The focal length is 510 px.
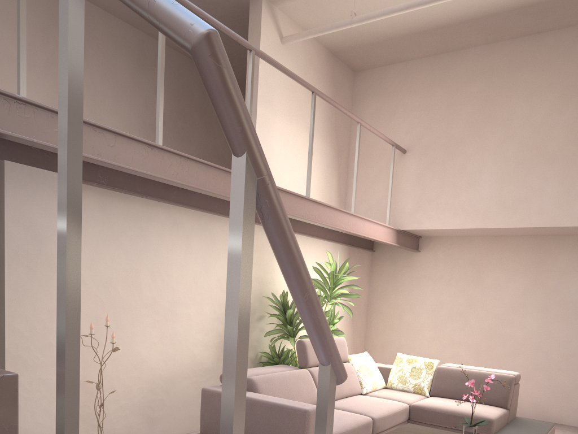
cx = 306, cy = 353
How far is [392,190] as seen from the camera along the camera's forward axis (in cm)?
614

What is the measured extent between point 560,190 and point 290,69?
317 cm

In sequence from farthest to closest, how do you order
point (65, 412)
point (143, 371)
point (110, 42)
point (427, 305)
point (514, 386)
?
point (427, 305) → point (110, 42) → point (514, 386) → point (143, 371) → point (65, 412)

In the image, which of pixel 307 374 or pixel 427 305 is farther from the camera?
pixel 427 305

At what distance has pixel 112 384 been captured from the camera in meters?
4.03

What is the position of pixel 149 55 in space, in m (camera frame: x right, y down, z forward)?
(-1.86, -3.53, 6.06)

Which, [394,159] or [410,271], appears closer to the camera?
[394,159]

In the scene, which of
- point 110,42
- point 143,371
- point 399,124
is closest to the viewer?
point 143,371

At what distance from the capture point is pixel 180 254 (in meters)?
4.45

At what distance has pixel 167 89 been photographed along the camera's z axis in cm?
633

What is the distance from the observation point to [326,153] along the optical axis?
6325 millimetres

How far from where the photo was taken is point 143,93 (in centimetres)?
605

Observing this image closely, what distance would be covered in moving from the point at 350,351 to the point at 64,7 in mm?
6449

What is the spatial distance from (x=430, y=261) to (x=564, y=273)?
65.4 inches

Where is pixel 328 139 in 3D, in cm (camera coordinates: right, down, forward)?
(28, -265, 633)

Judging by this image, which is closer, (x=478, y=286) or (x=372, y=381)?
(x=372, y=381)

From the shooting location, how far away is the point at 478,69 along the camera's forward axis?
5803mm

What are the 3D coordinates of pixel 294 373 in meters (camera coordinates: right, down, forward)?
(-0.10, 0.17, 4.37)

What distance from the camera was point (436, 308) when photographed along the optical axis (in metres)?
6.94

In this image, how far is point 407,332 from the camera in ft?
23.6

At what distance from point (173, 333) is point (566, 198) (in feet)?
14.0

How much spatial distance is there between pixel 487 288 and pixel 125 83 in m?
4.98

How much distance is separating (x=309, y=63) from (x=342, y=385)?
147 inches
